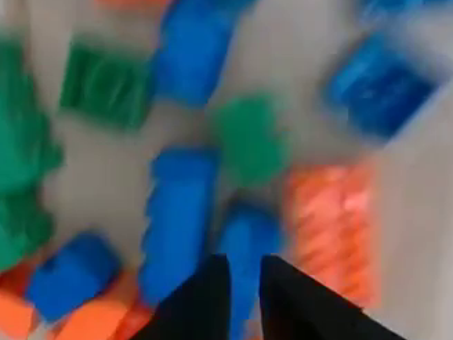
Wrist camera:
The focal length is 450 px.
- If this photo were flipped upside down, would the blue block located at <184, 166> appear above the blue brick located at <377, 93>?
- yes
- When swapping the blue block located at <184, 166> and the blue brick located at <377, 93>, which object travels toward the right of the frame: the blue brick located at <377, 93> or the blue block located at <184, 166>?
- the blue block
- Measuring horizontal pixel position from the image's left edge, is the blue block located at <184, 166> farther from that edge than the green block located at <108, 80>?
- yes
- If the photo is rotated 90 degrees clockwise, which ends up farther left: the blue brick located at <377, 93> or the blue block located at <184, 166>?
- the blue block
